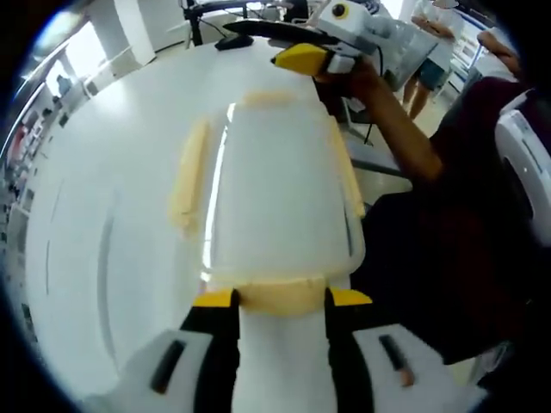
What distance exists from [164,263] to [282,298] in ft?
0.357

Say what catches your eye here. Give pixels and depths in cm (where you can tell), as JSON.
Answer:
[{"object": "storage box", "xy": [281, 189], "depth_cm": 15.7}, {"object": "white table", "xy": [103, 172]}]

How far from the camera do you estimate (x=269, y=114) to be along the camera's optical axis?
0.639 ft

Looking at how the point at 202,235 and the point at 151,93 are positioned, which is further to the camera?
the point at 151,93

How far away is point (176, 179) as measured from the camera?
0.164 meters

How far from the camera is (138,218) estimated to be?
0.148 m

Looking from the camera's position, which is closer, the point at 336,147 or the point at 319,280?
the point at 319,280

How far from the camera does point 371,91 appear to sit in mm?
227

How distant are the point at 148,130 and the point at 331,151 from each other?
253mm

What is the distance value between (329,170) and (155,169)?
0.189 meters

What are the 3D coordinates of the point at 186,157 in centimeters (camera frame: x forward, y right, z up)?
(17.0, -9.8, 5.1)

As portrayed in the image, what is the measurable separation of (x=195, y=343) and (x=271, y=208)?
4.55 inches

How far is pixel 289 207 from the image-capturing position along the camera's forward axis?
150mm

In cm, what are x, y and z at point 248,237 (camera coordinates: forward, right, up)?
(14.1, -2.4, -2.5)

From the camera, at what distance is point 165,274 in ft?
0.424

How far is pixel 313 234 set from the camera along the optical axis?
0.447 ft

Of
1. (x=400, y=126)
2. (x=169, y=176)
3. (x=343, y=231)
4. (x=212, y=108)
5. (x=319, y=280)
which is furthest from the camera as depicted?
(x=400, y=126)

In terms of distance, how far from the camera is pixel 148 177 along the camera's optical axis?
0.167 metres
